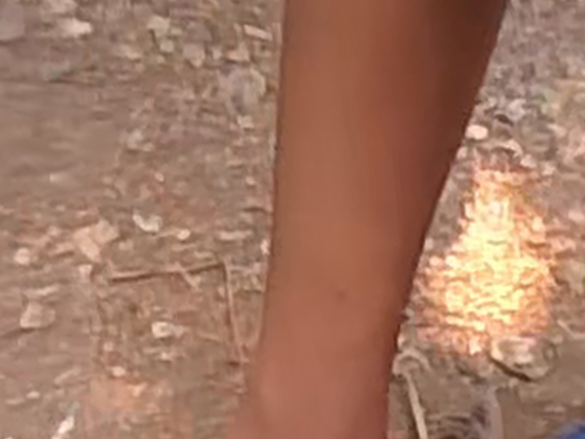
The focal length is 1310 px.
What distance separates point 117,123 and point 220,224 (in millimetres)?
101

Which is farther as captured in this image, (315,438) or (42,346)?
(42,346)

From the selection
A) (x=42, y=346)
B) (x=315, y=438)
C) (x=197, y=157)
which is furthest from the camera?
(x=197, y=157)

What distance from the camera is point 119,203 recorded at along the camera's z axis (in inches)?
28.32

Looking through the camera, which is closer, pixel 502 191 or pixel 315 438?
pixel 315 438

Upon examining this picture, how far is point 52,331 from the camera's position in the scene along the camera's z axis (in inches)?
26.31

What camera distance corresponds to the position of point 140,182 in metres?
0.727

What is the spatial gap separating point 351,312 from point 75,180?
0.347m

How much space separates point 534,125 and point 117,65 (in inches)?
9.77

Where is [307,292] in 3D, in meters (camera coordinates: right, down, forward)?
(0.005, 0.023, 0.418)

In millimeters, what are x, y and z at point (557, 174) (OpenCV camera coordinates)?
(142, -24, 698)

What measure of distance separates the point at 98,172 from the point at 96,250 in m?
0.061

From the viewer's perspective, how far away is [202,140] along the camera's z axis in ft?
2.407

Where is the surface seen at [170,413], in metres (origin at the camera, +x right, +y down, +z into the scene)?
(-0.058, 0.092, 0.629)

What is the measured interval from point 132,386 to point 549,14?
340 millimetres

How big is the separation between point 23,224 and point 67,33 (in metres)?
0.152

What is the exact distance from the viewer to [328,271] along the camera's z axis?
1.367 feet

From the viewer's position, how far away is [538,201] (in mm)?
685

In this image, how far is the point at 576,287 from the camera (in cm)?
64.0

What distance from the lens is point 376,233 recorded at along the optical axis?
41.5 cm

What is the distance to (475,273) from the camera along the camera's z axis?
0.661 meters

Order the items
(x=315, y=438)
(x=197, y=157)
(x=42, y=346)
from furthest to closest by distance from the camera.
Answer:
1. (x=197, y=157)
2. (x=42, y=346)
3. (x=315, y=438)

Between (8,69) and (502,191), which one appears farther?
(8,69)
